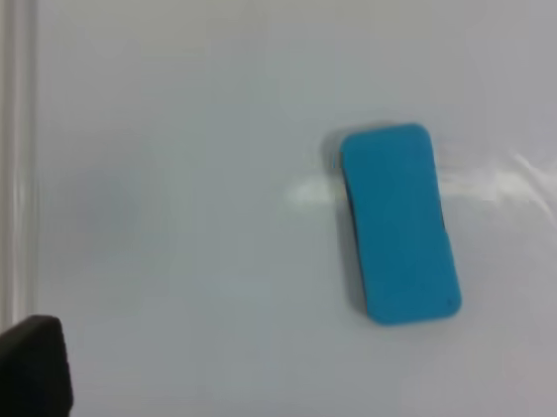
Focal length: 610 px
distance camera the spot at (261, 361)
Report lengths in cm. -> 32.3
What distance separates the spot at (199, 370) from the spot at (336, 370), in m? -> 0.073
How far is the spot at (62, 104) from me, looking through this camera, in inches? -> 12.8
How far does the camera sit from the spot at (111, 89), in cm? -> 32.3
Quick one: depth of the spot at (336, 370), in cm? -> 32.0
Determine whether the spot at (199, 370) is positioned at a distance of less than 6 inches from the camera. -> No.
